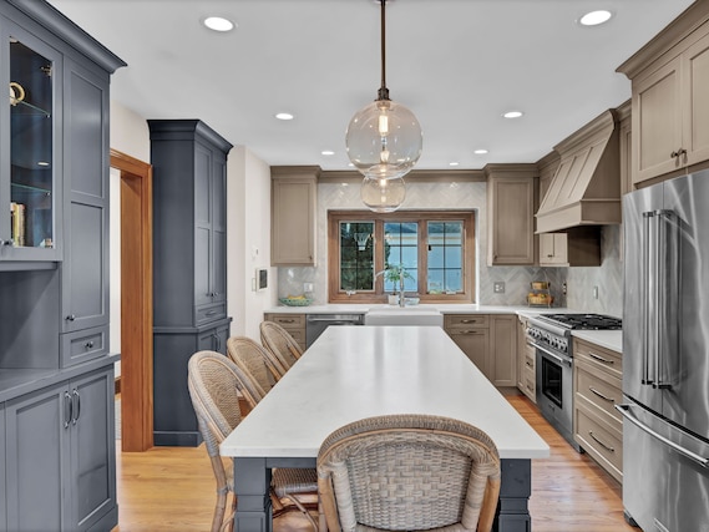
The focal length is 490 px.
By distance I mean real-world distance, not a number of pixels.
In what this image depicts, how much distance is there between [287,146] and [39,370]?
291 cm

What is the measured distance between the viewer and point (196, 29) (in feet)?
7.42

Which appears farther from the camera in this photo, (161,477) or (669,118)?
(161,477)

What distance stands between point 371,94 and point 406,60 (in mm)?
553

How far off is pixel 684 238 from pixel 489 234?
3.49 metres

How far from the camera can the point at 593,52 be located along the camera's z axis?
246 centimetres

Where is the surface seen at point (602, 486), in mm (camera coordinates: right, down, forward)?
(1530, 1360, 2955)

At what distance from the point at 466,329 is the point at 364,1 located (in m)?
3.77

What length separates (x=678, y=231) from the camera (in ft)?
6.59

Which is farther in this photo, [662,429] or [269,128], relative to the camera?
[269,128]

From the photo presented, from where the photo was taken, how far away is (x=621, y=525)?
2.51 m

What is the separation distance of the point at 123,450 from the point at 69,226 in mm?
2147

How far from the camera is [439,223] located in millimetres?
5946

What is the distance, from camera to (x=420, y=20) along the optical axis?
2158 millimetres

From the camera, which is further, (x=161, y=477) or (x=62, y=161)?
(x=161, y=477)

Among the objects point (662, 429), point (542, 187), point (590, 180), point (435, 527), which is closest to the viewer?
point (435, 527)

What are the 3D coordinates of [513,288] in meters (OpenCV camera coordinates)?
(1.86, 0.26, 5.61)

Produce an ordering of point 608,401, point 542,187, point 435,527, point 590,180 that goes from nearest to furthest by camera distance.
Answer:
point 435,527
point 608,401
point 590,180
point 542,187

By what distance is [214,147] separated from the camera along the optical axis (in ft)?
13.8

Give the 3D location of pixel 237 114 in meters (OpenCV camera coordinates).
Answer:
(-0.84, -1.10, 3.55)

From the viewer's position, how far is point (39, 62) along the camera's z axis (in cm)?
210

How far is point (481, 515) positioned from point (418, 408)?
45 centimetres

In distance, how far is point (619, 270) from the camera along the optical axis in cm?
389
